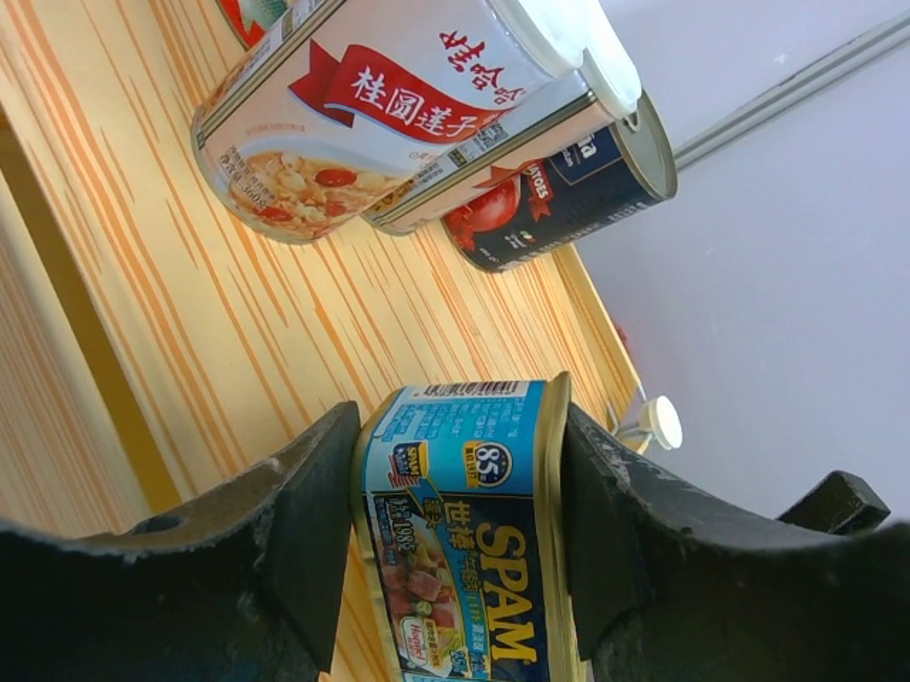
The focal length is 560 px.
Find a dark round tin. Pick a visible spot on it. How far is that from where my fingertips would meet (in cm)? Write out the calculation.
Where the fingertips would meet: pixel (454, 412), depth ≈ 14.9 cm
Dark round tin: pixel (614, 174), depth ≈ 25.2 cm
Ahead = object depth − fingertip depth = 25.2 − 14.9 = 10.3 cm
Right of the fingertips ≈ 7.1 cm
Down from the fingertips ≈ -9.5 cm
Total distance = √(ahead² + right² + down²) = √(10.3² + 7.1² + (-9.5)²) = 15.7 cm
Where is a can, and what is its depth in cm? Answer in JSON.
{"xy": [457, 493], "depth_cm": 12.2}
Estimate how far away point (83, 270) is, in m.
0.14
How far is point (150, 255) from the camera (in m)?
0.16
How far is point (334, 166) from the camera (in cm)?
17.5
